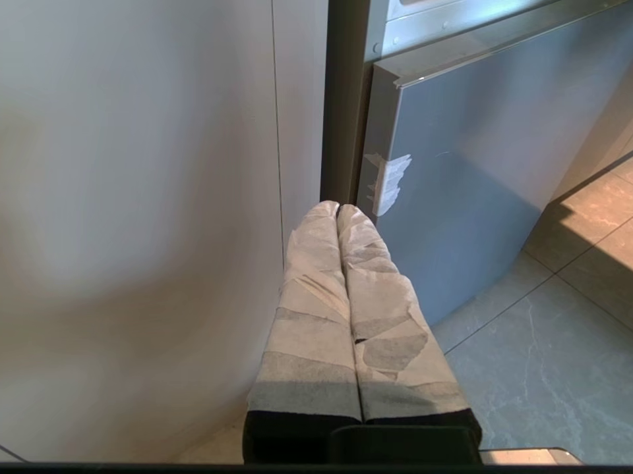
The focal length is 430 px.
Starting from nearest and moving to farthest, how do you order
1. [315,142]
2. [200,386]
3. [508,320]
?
[315,142]
[200,386]
[508,320]

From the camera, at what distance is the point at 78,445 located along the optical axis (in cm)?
61.2

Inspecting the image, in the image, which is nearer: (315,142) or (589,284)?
(315,142)

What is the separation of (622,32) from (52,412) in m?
0.981

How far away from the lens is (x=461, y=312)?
1.154 meters

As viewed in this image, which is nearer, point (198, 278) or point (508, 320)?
point (198, 278)

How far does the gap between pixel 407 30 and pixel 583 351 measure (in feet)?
3.189

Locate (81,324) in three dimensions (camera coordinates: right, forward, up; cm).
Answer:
(-26.1, 46.1, -9.7)

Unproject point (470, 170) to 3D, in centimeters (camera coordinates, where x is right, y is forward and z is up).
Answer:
(22.8, 65.4, 9.8)

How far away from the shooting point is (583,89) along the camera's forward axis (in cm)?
72.8

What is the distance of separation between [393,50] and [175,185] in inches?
11.21

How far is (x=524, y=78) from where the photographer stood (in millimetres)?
580

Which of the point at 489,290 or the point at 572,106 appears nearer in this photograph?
the point at 572,106

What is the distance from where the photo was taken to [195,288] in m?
0.550

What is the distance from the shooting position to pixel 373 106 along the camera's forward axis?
0.487m

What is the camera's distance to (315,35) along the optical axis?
16.92 inches

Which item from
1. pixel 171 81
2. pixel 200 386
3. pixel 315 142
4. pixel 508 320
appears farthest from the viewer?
pixel 508 320

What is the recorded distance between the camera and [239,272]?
1.945ft

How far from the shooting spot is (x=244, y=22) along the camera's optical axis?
1.221 ft

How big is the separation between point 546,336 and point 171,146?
42.19 inches

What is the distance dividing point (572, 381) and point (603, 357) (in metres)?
0.117

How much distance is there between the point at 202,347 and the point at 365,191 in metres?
0.342

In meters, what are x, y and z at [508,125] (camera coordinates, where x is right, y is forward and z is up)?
(0.276, 0.636, 0.162)
